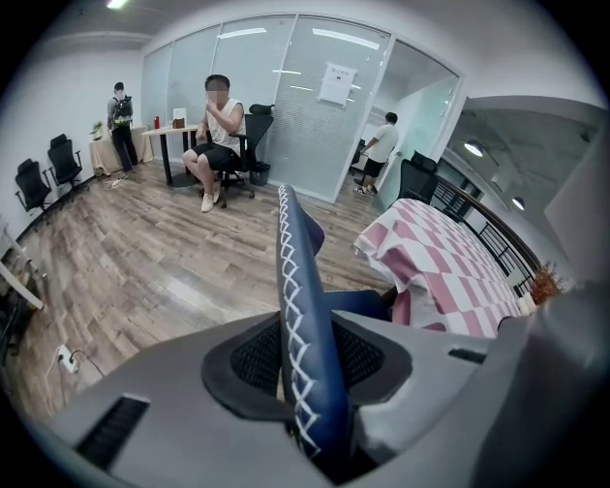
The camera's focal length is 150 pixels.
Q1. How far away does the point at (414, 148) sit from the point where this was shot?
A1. 1629 mm.

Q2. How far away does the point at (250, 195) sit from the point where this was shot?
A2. 1683 mm.

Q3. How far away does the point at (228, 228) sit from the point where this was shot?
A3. 1245 mm.

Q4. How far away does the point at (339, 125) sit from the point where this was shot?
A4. 1431 mm.

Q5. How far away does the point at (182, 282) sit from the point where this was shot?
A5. 792 mm.

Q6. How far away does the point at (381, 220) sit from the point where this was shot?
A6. 432 mm.

